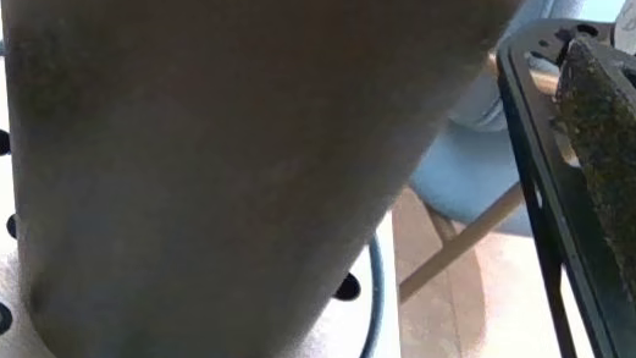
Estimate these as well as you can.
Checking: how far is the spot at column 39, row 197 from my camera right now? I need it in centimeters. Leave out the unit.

12.2

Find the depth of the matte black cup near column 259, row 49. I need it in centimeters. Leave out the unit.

8.7

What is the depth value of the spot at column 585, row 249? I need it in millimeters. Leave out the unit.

366

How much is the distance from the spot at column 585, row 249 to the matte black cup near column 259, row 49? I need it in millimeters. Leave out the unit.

306

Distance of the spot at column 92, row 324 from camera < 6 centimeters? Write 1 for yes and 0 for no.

0

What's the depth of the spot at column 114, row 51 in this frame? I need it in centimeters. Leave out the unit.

9.2

